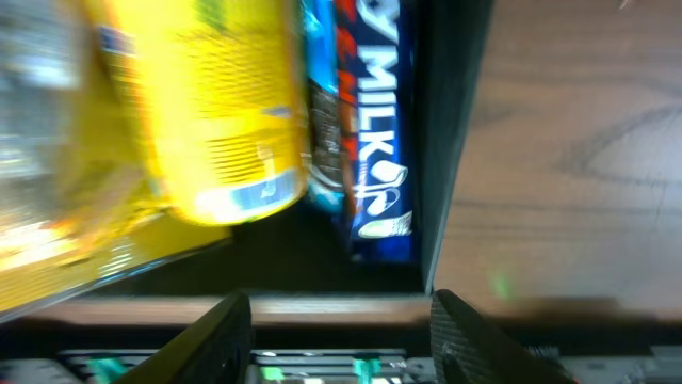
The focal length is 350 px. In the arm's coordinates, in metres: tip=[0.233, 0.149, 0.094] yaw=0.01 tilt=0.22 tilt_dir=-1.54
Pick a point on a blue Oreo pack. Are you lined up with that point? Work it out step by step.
Blue Oreo pack: pixel (373, 33)
Going straight down, the gripper lands at: (337, 202)
Error right in the picture ≈ 0.011 m
Error up in the picture ≈ 0.061 m
Picture right, in the arm's axes = (cos(yaw), sin(yaw)) = (cos(0.01), sin(0.01)) = (1.000, 0.010)
Picture up, in the arm's axes = (-sin(yaw), cos(yaw)) = (-0.010, 1.000)
Move = error right × picture right + error up × picture up = 0.011 × (1.000, 0.010) + 0.061 × (-0.010, 1.000) = (0.010, 0.061) m
Target = tip + move = (0.233, 0.149) + (0.010, 0.061) = (0.243, 0.210) m
Distance to move = √(0.010² + 0.061²) = 0.062 m
Lined up (within 0.02 m)? 0.062 ≥ 0.02, so no
